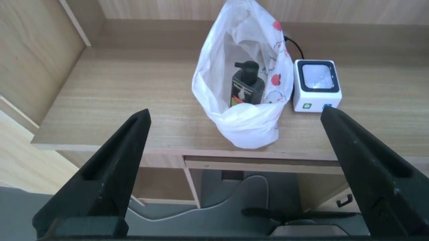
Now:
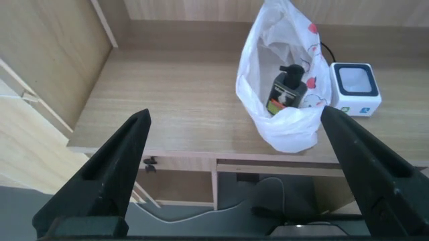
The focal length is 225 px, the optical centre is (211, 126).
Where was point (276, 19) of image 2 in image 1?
[244, 17]
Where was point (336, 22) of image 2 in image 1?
[310, 20]
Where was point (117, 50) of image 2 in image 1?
[90, 49]
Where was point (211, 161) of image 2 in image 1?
[178, 157]
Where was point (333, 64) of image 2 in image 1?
[297, 61]
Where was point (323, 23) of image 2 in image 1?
[295, 21]
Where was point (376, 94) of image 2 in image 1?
[337, 91]
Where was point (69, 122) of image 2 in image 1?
[36, 120]
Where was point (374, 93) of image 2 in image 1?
[335, 89]
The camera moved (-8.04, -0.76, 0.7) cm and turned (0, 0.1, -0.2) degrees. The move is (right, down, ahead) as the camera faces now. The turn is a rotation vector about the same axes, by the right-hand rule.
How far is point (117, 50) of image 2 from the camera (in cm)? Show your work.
Same point in image 1: (90, 49)
Lens distortion: small
Corrected for the turn = (90, 49) rotated by (0, -0.1, 0.2) degrees = (90, 49)
Shift in x = 90 - 117 = -27 px
Pixels from centre = 90 - 211 = -121 px
Depth = (focal length * move right - pixels from centre * move ahead) / shift = (225 * (-8.04) - (-121) * 0.7) / (-27) = (-1809 - (-84.7)) / (-27) = -1724.3 / (-27) = 63.9 cm
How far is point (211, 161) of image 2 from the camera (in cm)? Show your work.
Same point in image 1: (178, 157)
Lens distortion: small
Corrected for the turn = (178, 157) rotated by (0, -0.1, 0.2) degrees = (177, 157)
Shift in x = 177 - 211 = -34 px
Pixels from centre = 177 - 211 = -34 px
Depth = (focal length * move right - pixels from centre * move ahead) / shift = (225 * (-8.04) - (-34) * 0.7) / (-34) = (-1809 - (-23.8)) / (-34) = -1785.2 / (-34) = 52.5 cm
